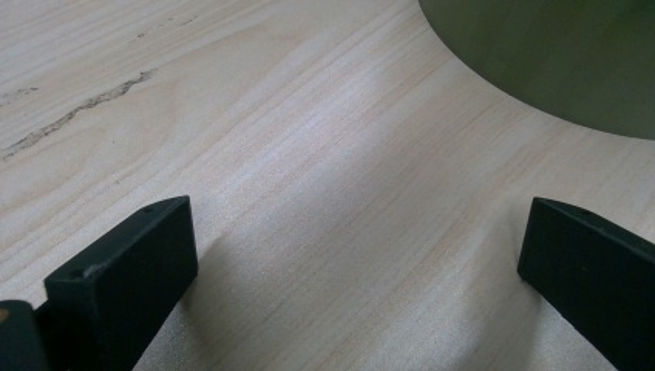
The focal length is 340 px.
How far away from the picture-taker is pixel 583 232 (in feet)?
0.229

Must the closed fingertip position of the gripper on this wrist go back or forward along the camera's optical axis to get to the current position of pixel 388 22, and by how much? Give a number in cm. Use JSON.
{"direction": "forward", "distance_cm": 3.1}

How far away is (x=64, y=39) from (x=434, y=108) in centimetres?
15.5

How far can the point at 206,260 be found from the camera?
9.9 cm

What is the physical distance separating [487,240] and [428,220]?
0.018m

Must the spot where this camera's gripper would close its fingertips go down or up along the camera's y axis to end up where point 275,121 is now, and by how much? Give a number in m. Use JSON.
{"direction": "up", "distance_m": 0.031}

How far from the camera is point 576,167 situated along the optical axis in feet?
0.371

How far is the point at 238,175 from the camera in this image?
0.365 ft

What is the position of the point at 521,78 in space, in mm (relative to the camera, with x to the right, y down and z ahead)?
(69, -38, 119)

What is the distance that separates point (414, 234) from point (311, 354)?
45mm

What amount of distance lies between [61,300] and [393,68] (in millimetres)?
123

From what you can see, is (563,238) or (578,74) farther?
(578,74)

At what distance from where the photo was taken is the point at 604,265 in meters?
0.065

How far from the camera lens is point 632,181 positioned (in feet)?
0.363

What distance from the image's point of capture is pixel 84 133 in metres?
0.118

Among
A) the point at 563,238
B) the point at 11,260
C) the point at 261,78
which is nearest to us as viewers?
the point at 563,238

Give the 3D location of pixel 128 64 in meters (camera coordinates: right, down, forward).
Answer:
(-0.080, -0.049, 0.134)

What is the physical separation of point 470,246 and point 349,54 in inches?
3.41

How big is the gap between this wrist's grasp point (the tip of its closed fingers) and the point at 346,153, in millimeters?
19

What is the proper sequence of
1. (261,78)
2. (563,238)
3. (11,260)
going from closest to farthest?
(563,238)
(11,260)
(261,78)

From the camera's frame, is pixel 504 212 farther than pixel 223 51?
No

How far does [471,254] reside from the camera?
0.328 ft

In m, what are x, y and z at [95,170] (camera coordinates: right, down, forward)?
(-0.078, -0.005, 0.112)

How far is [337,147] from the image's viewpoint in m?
0.116

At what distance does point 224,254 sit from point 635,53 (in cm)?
13.0

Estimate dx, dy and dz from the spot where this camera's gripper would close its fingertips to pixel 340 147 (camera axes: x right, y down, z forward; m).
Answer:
(-0.005, -0.021, 0.003)
